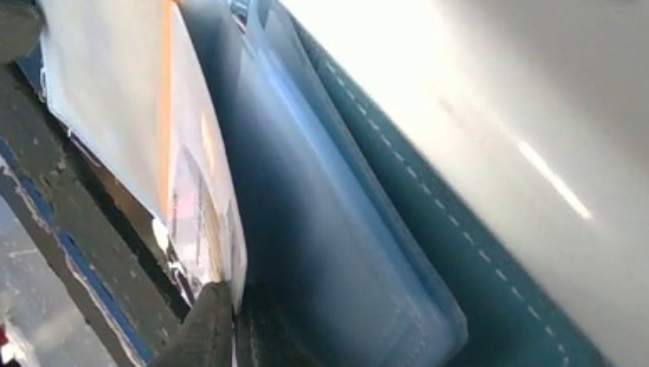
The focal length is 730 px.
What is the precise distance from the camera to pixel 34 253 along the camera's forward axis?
391 mm

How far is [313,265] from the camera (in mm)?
132

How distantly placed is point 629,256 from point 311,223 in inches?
3.48

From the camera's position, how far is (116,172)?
19.3 centimetres

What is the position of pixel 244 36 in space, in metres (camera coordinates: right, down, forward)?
(-0.014, -0.025, 0.123)

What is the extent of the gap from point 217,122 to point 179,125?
0.090ft

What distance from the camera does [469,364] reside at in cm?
12.7

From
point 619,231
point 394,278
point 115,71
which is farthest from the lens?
point 115,71

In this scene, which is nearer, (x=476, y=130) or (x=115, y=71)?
(x=476, y=130)

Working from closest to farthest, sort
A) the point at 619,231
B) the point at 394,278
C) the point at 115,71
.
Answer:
the point at 619,231, the point at 394,278, the point at 115,71

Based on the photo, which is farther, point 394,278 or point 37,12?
point 37,12

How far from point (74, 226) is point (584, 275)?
0.959 feet

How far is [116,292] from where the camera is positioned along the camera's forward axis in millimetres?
314

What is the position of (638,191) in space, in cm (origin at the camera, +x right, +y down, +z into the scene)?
(1.7, 0.0, 4.2)

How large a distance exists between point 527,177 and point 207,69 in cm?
9.7

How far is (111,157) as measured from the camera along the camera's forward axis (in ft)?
0.63

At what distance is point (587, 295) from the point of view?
4.5 cm

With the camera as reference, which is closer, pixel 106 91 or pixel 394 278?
pixel 394 278

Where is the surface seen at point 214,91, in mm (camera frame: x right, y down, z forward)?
(-21, -17, 134)

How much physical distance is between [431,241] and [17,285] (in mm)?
464

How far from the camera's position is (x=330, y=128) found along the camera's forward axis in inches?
4.78

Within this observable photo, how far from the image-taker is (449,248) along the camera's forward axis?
0.388 feet

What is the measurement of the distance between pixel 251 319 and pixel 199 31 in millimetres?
53
